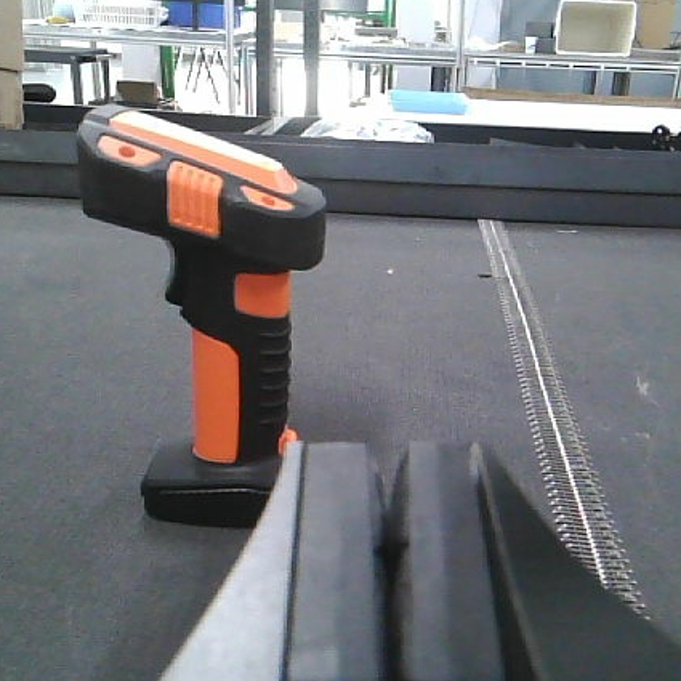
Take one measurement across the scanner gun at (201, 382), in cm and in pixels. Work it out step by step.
True size ≈ 17.8 cm
Edges: (201, 133), (201, 523)
Size in the image = 523 − 133 = 390 px
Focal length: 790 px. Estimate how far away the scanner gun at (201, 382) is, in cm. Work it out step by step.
Distance from the camera = focal length × true size ÷ size in the image = 790 × 17.8 ÷ 390 = 36.1 cm
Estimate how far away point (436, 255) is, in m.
0.791
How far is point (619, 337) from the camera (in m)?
0.610
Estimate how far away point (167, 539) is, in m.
0.364
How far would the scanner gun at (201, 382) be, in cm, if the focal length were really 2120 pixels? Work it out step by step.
Distance from the camera = focal length × true size ÷ size in the image = 2120 × 17.8 ÷ 390 = 96.8 cm
